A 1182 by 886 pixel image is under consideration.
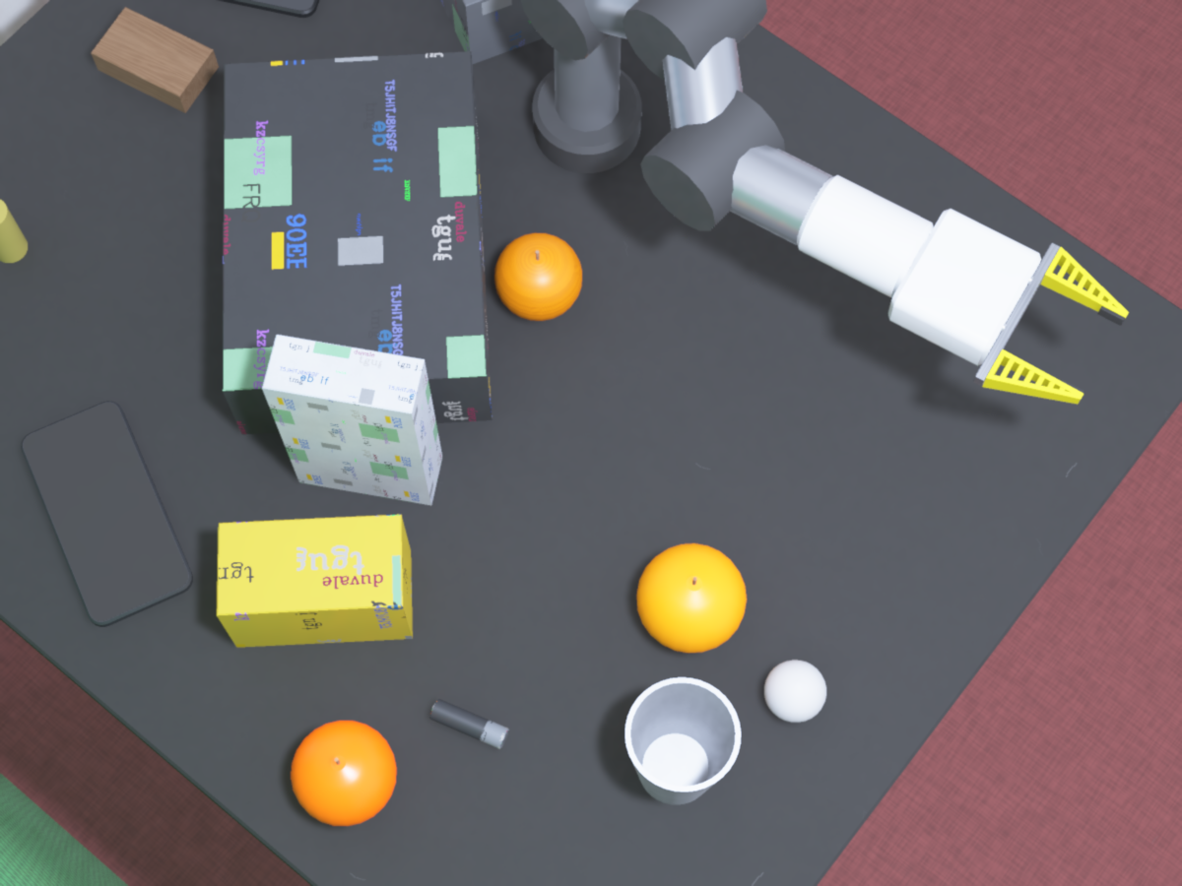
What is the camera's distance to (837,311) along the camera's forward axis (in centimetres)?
135.7

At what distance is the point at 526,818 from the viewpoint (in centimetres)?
122.7

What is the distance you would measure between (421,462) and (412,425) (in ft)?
0.20

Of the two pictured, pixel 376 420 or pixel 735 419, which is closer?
pixel 376 420

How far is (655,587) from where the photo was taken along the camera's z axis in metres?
1.22

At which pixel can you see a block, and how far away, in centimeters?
(155, 59), 140.0 centimeters

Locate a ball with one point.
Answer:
(795, 691)

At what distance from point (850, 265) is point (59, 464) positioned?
0.55 metres

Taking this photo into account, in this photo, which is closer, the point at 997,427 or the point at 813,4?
the point at 997,427

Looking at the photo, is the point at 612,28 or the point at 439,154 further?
the point at 439,154

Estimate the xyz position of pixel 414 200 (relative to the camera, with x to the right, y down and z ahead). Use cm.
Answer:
(-11.9, -16.4, 129.7)

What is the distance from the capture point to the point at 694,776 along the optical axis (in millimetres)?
1233

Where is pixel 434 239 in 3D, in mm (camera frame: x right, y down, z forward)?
(-104, -136, 1287)

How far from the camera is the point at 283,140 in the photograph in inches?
51.72

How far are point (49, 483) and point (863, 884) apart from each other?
1049 millimetres

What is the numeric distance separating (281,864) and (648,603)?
0.92 metres

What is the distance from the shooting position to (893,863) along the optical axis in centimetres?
200.8

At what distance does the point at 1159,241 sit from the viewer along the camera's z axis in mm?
2273

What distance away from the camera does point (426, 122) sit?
4.328 ft
